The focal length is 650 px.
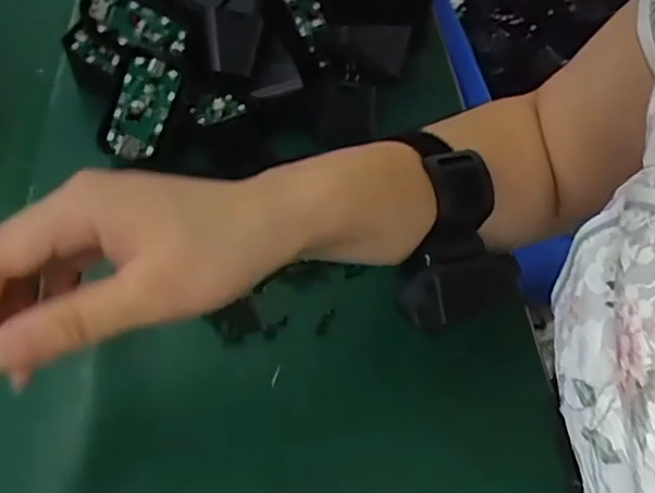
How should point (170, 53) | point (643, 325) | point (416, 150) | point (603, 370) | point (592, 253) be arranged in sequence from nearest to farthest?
point (643, 325)
point (603, 370)
point (592, 253)
point (416, 150)
point (170, 53)

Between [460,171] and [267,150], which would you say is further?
[267,150]

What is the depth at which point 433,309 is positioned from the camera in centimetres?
30.3

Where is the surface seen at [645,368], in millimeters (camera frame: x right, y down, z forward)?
(92, 35, 186)

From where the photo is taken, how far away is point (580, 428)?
8.83 inches

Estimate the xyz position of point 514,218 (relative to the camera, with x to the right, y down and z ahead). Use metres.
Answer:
(0.099, -0.015, 0.341)

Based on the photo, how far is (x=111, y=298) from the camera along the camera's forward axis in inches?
8.89

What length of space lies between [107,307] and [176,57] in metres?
0.256

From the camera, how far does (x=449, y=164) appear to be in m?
0.308

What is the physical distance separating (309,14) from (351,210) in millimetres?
241

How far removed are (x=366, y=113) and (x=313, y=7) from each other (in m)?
0.087

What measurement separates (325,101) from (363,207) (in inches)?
7.20

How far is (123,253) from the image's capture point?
0.756 feet

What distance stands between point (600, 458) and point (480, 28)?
637 millimetres

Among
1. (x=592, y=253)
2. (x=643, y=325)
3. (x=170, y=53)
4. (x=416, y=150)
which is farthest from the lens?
(x=170, y=53)

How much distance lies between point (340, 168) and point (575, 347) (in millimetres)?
121

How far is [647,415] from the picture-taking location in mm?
183

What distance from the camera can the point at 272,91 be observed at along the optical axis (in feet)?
1.408

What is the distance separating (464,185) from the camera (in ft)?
1.014

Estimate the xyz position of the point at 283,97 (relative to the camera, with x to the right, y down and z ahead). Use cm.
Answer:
(-2.9, -9.9, 43.1)

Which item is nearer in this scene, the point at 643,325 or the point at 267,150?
the point at 643,325

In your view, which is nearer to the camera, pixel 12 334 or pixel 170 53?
pixel 12 334

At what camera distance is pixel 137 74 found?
1.334ft
